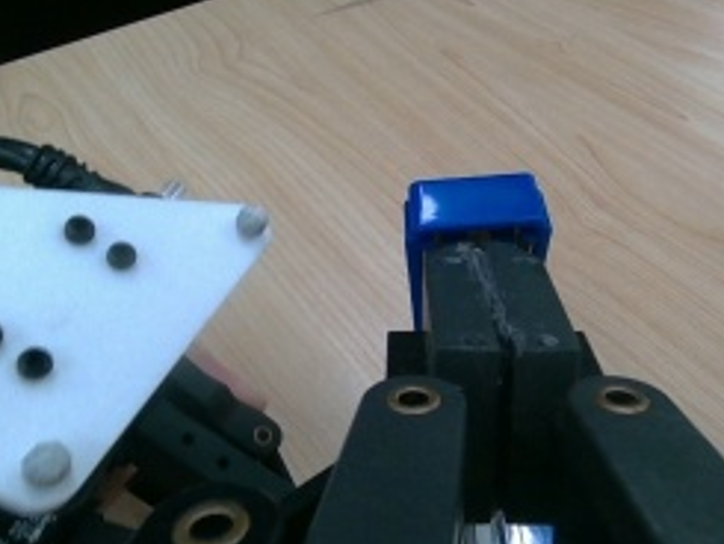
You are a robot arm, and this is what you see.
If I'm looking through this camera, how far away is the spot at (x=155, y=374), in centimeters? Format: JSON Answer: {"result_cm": 9.4}
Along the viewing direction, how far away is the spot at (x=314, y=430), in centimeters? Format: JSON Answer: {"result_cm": 23.2}
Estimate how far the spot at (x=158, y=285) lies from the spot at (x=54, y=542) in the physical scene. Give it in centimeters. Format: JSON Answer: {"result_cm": 5.9}
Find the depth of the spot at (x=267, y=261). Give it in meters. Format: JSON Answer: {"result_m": 0.291}
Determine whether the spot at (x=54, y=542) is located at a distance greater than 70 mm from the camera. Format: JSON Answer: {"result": true}
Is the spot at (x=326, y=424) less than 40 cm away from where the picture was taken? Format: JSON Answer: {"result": true}
